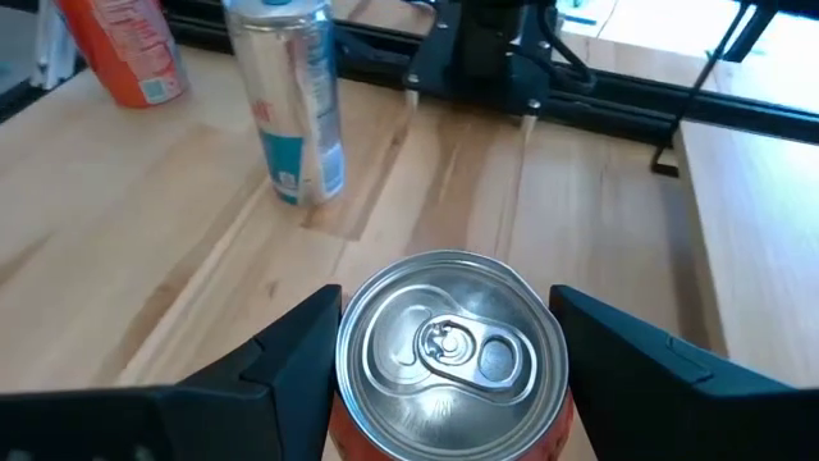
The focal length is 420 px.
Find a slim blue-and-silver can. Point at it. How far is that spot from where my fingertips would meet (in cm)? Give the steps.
Where the fingertips would meet: at (457, 302), depth ≈ 10.9 cm
Slim blue-and-silver can: at (279, 30), depth ≈ 20.1 cm
Ahead = object depth − fingertip depth = 20.1 − 10.9 = 9.2 cm
Right of the fingertips ≈ -7.8 cm
Down from the fingertips ≈ -11.7 cm
Total distance = √(ahead² + right² + down²) = √(9.2² + (-7.8)² + (-11.7)²) = 16.8 cm
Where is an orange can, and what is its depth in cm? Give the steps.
Pixel: (118, 27)
Edges: (86, 60), (168, 28)
Size in the image = √((168 − 86)² + (60 − 28)²) = 88 px
True size ≈ 6.5 cm
Distance from the camera = focal length × true size / size in the image = 420 × 6.5 / 88 = 31.0 cm
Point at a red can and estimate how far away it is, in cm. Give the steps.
Pixel: (453, 354)
Edges: (337, 355), (567, 355)
Size in the image = 567 − 337 = 230 px
True size ≈ 5.0 cm
Distance from the camera = focal length × true size / size in the image = 420 × 5.0 / 230 = 9.1 cm
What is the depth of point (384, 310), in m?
0.096
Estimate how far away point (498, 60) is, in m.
0.356
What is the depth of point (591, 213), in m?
0.310
